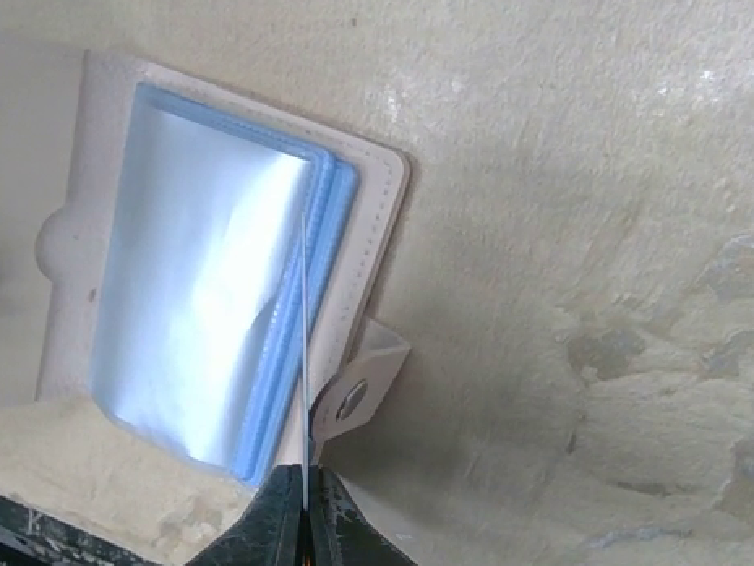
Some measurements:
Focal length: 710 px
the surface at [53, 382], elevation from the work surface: 1.7 centimeters.
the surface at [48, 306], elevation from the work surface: 2.1 centimeters.
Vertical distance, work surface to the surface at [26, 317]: 2.8 centimeters.
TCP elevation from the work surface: 4.4 centimeters.
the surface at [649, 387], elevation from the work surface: 0.0 centimeters.
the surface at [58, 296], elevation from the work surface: 1.7 centimeters.
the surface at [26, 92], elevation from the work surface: 3.2 centimeters.
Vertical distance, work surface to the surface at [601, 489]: 0.0 centimeters.
